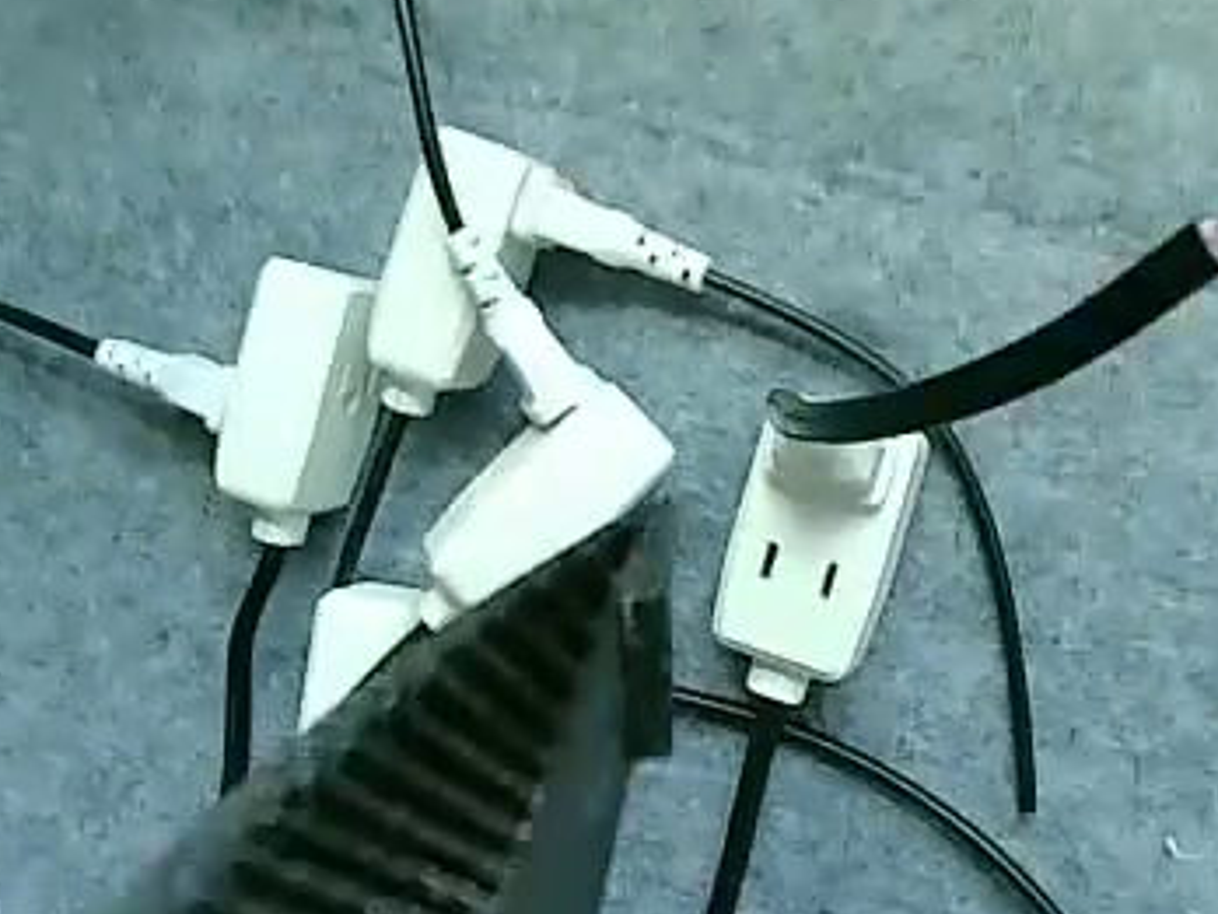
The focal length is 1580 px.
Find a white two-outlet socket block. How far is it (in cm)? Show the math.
Position in the image: (813, 548)
Edge pixels: (734, 536), (889, 578)
Span in the image = √((889 - 734)² + (578 - 536)²) = 161 px
Physical span ≈ 3.0 cm
Distance = focal length · physical span / span in the image = 1580 · 3.0 / 161 = 29.4 cm
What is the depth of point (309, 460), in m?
0.317
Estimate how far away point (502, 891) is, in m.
0.091
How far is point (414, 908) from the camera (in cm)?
8.9
